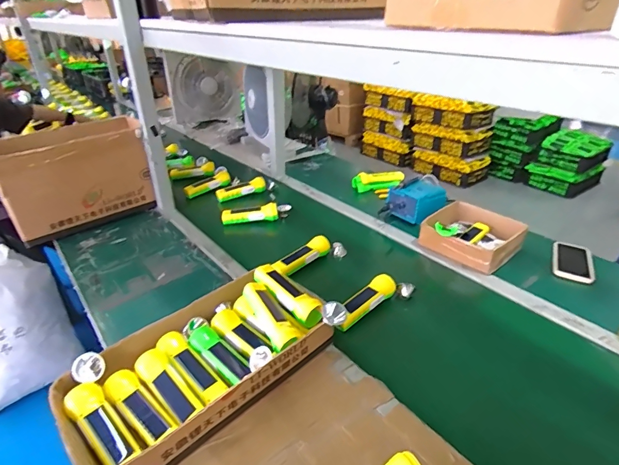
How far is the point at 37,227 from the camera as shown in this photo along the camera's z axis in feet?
3.348

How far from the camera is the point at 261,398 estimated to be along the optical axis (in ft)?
2.043

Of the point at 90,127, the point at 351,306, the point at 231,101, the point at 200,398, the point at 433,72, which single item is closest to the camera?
the point at 433,72

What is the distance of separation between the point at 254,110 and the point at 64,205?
80.3 cm

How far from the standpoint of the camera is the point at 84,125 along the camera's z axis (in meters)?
1.123

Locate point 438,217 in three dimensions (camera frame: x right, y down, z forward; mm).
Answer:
(354, -40, 1062)

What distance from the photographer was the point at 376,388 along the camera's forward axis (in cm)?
64.7

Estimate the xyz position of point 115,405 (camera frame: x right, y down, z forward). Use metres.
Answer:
(-0.288, 0.257, 0.575)

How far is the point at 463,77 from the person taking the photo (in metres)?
0.387

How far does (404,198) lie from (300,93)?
3.473ft

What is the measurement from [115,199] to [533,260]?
114.1cm

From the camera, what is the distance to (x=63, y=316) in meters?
1.505

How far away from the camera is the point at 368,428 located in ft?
1.931

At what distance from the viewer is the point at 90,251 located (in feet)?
3.293

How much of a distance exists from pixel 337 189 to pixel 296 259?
1.663 feet

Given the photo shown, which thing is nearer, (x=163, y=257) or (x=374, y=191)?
(x=163, y=257)

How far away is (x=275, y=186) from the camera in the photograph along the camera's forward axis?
1353 mm

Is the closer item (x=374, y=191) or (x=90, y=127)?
(x=90, y=127)

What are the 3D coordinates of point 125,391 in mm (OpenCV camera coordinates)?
(-282, 243, 591)

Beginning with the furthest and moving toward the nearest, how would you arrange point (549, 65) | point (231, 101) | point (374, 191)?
1. point (231, 101)
2. point (374, 191)
3. point (549, 65)

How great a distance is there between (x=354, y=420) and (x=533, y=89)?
50.8 centimetres

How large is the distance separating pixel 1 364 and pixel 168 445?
120.8cm

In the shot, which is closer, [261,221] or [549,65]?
[549,65]
